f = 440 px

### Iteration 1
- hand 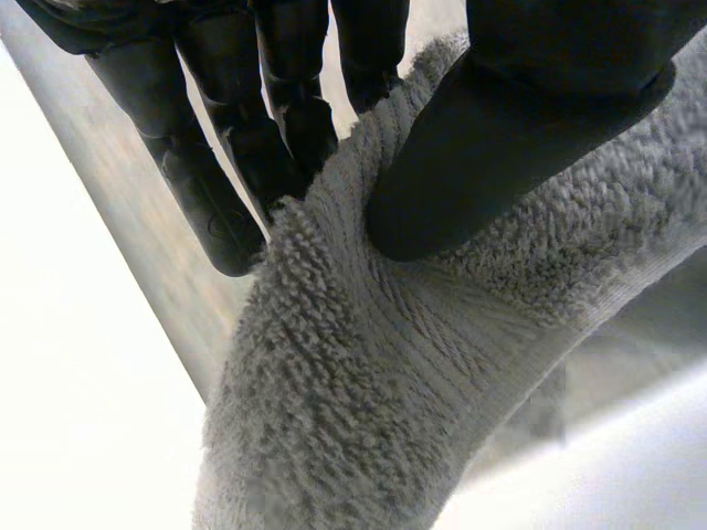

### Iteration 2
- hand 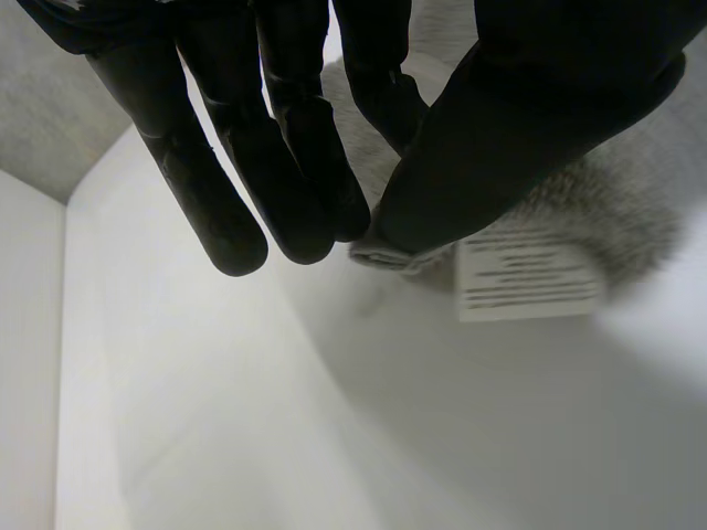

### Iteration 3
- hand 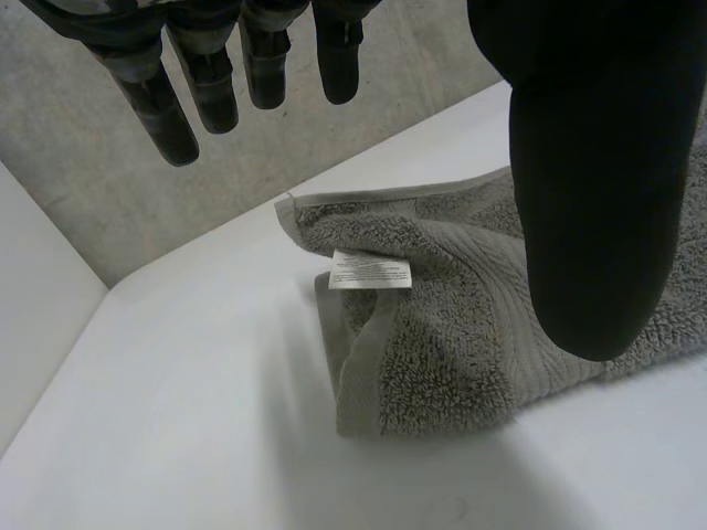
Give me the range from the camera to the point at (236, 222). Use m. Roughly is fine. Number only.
0.64
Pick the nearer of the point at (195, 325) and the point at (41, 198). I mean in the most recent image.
point at (195, 325)
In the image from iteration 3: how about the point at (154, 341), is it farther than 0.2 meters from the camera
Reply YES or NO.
YES
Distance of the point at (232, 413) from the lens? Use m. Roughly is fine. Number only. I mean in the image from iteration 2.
0.23
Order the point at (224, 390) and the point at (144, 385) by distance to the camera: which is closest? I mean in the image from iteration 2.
point at (224, 390)
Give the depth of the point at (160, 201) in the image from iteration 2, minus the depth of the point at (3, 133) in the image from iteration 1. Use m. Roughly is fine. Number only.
-0.16
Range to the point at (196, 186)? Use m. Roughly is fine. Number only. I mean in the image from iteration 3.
0.63
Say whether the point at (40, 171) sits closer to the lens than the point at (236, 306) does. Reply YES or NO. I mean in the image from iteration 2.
NO
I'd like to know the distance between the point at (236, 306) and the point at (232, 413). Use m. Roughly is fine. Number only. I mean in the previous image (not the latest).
0.07
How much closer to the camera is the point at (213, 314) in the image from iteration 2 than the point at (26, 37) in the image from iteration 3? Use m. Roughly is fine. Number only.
0.24
